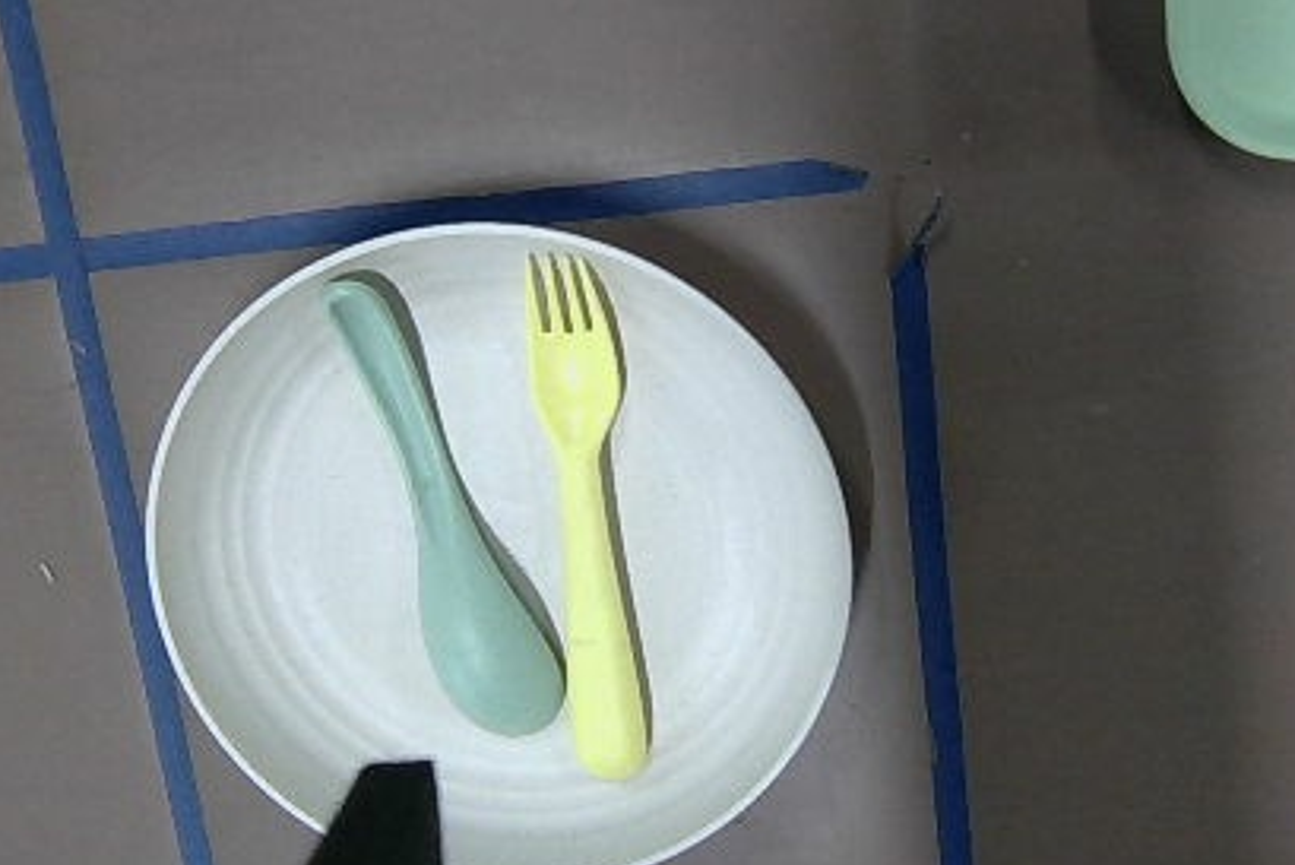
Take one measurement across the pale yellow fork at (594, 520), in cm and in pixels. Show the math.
Physical span: about 16.0 cm
Opposite edges: (563, 254), (625, 777)
Span in the image = sqrt((625 - 563)^2 + (777 - 254)^2) = 527 px
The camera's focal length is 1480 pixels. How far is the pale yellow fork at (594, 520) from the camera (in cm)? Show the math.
Distance from the camera = focal length * physical span / span in the image = 1480 * 16.0 / 527 = 44.9 cm
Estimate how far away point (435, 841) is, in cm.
13.6
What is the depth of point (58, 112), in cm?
42.1
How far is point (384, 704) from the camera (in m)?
0.46
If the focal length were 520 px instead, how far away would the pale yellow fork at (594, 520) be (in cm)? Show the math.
Distance from the camera = focal length * physical span / span in the image = 520 * 16.0 / 527 = 15.8 cm
